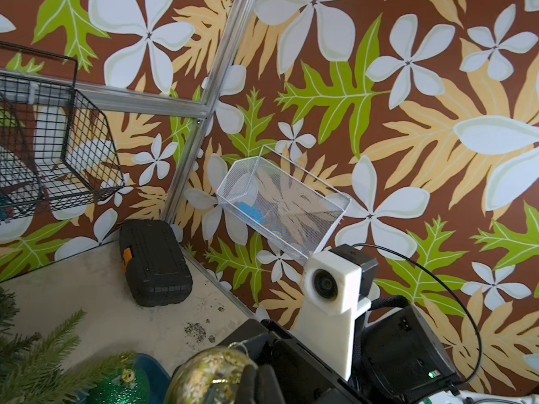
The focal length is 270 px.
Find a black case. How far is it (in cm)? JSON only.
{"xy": [158, 275], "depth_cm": 65.5}
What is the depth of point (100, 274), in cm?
66.3
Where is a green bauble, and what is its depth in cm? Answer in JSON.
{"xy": [117, 400], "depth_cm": 25.2}
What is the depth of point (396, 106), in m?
0.541
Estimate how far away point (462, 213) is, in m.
0.534
